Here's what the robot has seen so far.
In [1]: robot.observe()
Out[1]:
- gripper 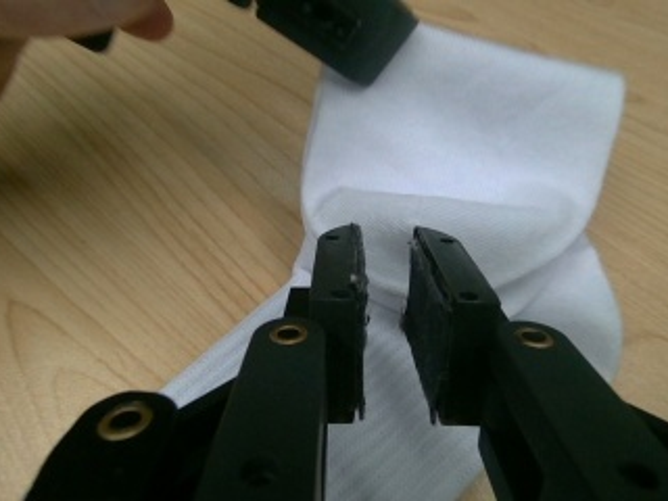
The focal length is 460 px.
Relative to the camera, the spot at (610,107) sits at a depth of 4.5 in.
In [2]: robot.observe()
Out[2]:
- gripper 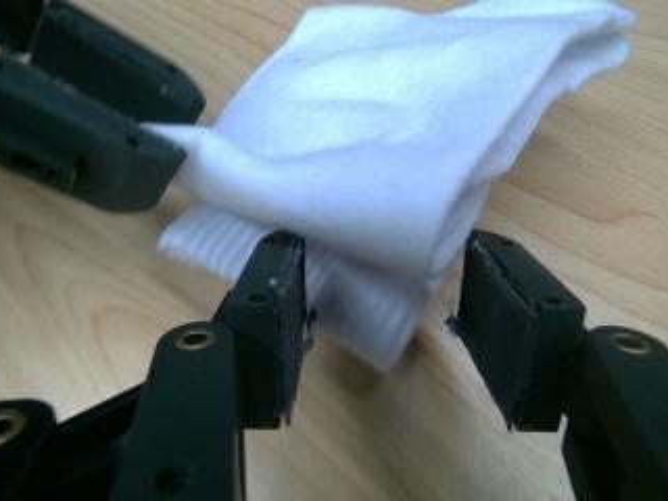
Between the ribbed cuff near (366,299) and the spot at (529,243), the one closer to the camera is the ribbed cuff near (366,299).
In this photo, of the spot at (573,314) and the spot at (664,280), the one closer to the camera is the spot at (573,314).
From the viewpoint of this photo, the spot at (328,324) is 4.0 in away.
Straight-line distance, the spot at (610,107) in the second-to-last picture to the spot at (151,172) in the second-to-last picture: 5.9 in.
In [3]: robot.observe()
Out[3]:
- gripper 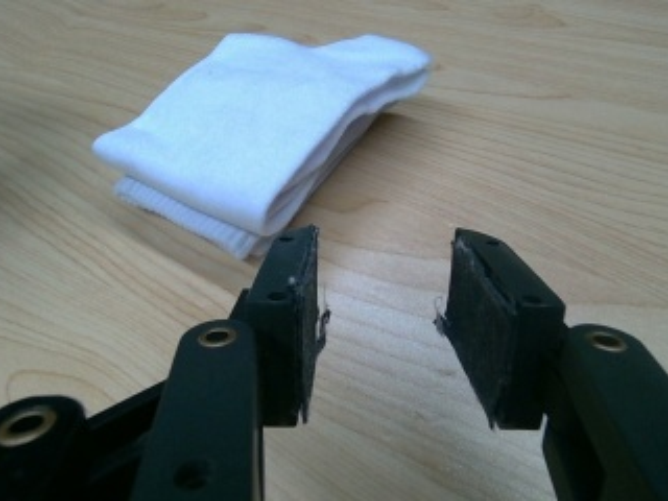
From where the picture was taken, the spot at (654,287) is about 5.8 in away.
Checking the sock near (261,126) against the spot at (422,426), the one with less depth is the spot at (422,426).
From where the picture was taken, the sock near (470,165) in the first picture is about 4.6 in away.
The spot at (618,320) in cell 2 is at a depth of 4.7 in.
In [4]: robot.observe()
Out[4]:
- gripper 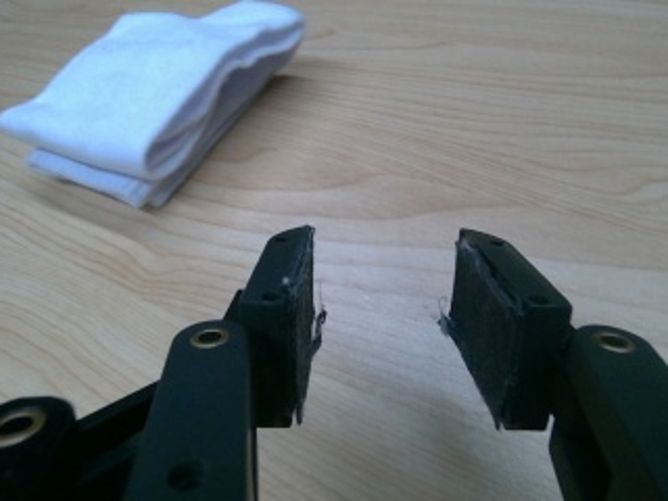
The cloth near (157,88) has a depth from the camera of 7.0 in.
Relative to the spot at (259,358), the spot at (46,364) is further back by 3.4 in.
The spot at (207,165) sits 8.1 in from the camera.
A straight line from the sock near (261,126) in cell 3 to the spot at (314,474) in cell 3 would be 4.5 in long.
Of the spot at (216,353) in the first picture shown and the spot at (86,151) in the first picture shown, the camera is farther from the spot at (86,151) in the first picture shown.
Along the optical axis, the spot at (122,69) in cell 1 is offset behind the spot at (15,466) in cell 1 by 3.2 in.
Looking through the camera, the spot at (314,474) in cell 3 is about 5.1 in away.
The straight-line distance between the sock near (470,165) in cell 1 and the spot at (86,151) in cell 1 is 5.7 in.
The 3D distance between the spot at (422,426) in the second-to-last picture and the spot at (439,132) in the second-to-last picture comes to 5.2 in.
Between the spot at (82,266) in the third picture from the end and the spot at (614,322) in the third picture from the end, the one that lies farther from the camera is the spot at (82,266) in the third picture from the end.
